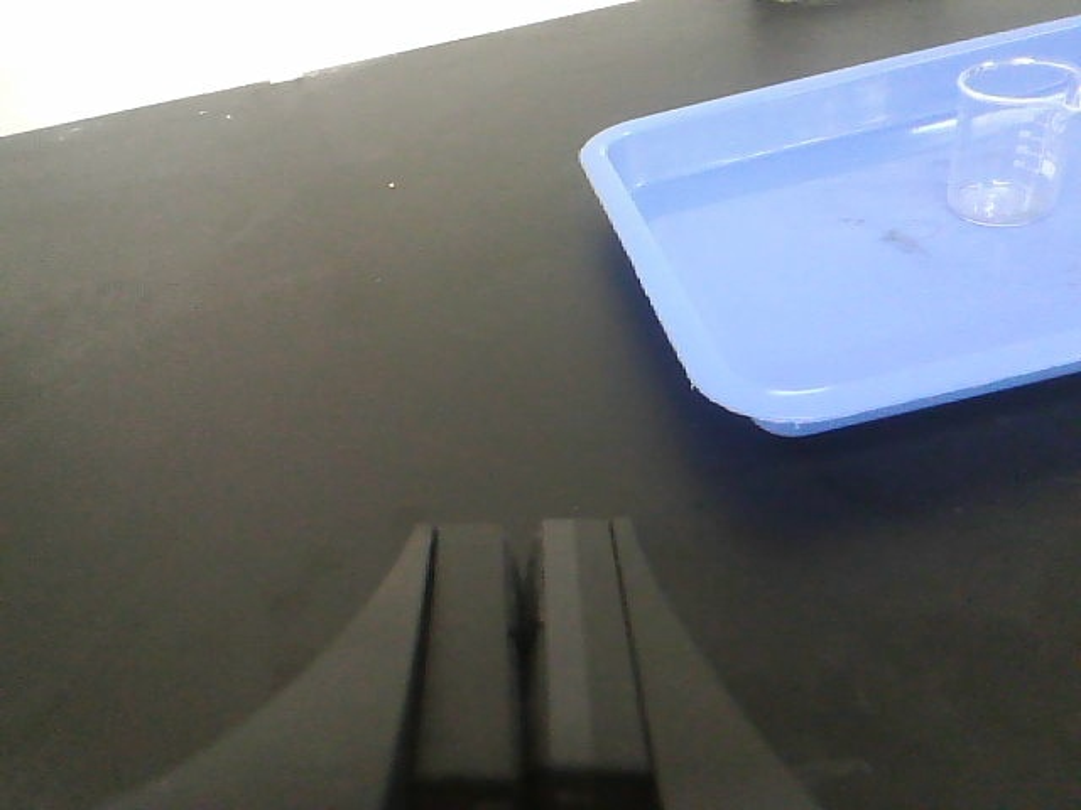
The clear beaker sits 14 inches from the camera.
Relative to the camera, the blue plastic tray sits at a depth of 15 inches.
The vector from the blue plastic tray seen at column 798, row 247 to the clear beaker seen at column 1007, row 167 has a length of 3 inches.
